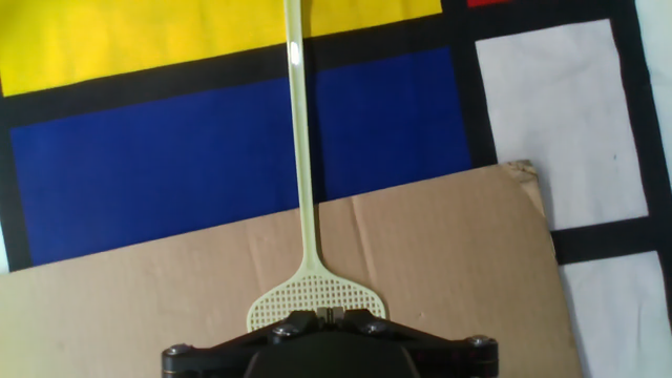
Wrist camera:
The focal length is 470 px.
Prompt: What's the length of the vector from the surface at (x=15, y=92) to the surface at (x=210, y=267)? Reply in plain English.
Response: Roughly 213 mm in a straight line.

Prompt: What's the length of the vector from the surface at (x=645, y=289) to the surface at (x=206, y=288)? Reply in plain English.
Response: Roughly 334 mm in a straight line.

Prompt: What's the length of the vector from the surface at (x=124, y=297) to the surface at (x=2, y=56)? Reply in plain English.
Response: Roughly 220 mm in a straight line.

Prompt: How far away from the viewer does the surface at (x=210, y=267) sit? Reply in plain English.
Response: Around 371 mm.

